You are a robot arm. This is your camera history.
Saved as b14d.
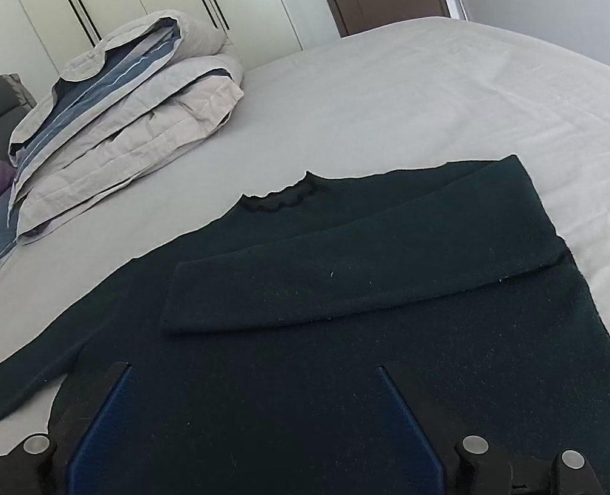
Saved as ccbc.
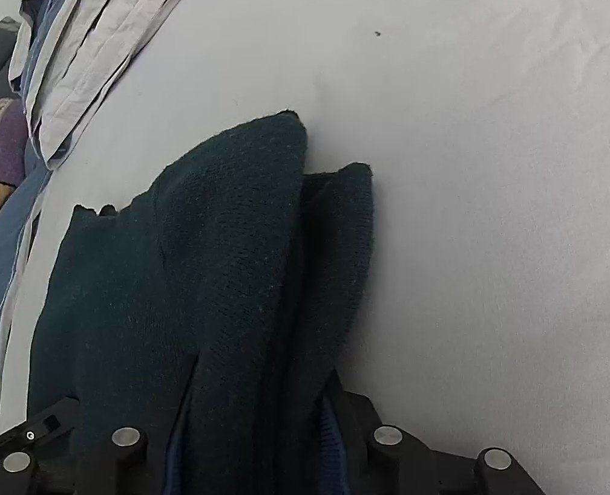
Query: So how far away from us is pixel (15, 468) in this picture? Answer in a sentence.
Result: I'd say 5.5 cm.
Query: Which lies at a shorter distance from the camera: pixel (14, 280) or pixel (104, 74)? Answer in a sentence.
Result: It looks like pixel (104, 74) is nearer.
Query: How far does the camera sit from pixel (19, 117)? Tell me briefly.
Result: Estimated at 119.7 cm.
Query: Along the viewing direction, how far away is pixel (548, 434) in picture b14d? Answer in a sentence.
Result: Pixel (548, 434) in picture b14d sits about 18.1 cm away.
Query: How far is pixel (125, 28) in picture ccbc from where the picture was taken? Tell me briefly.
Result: Approximately 59.0 cm.
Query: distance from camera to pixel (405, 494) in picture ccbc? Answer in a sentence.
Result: I'd estimate 6.0 cm.
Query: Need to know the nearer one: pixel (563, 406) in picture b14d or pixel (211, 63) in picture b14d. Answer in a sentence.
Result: Pixel (563, 406) in picture b14d is closer to the camera.
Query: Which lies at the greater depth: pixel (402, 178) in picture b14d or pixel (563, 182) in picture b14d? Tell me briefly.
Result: Probably pixel (402, 178) in picture b14d.
